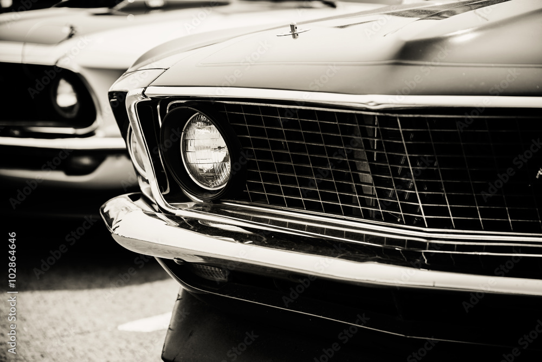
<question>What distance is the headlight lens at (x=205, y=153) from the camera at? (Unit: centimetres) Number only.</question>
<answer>157.9</answer>
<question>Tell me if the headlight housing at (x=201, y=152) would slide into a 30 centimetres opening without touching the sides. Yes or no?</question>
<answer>Yes.</answer>
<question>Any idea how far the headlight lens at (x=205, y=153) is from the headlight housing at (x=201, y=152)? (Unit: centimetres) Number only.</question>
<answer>0.8</answer>
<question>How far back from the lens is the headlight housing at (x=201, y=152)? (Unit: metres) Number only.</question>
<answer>1.582</answer>
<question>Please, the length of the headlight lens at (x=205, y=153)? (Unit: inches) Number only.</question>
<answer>5.8</answer>
